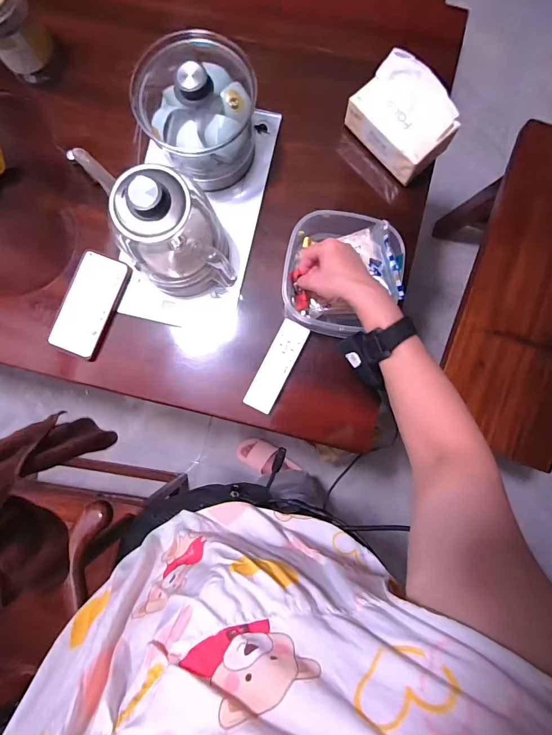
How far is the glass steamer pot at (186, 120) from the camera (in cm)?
50.7
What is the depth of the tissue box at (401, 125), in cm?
53.6
